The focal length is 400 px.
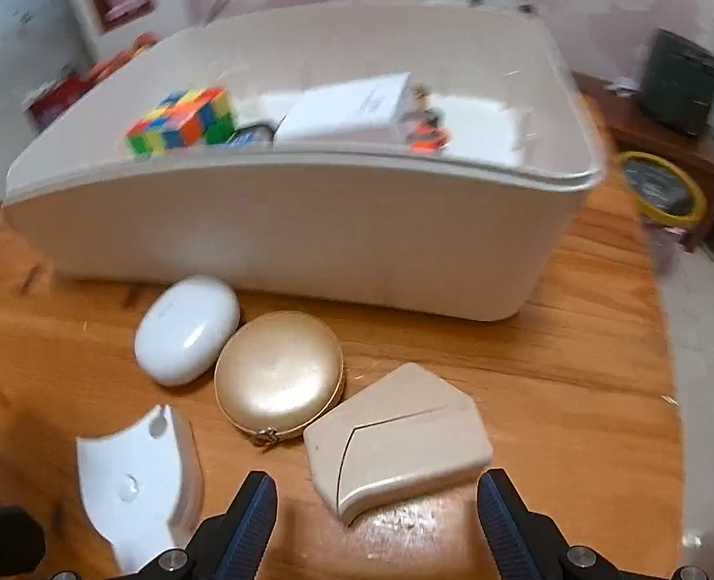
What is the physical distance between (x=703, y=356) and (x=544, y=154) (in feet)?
3.579

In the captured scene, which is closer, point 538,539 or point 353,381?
point 538,539

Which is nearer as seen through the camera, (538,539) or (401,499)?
(538,539)

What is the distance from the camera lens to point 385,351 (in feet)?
0.554

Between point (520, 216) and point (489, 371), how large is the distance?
72 mm

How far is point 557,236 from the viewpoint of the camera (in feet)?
0.398

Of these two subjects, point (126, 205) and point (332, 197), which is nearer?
point (332, 197)

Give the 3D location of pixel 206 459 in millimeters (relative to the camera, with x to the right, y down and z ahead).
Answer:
(-63, 67, 147)

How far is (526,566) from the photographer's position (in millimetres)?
64

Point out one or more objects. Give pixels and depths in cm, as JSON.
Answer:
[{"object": "white bin", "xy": [306, 232], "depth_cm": 14.6}, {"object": "yellow-rimmed bin", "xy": [661, 186], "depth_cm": 81.8}, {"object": "gold round compact", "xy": [278, 372], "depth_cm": 14.9}, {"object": "white oval case", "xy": [187, 329], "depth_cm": 16.1}, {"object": "beige angular box", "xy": [398, 442], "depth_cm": 12.1}]

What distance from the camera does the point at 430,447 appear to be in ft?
0.389

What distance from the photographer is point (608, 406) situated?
5.61 inches

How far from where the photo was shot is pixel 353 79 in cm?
31.9

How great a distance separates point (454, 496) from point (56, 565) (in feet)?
0.618

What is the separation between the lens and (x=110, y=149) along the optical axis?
0.267 metres

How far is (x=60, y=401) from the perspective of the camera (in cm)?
17.2

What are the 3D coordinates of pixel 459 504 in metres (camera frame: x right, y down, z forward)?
(0.037, 0.076, 0.126)

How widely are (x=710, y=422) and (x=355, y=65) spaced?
1093 millimetres
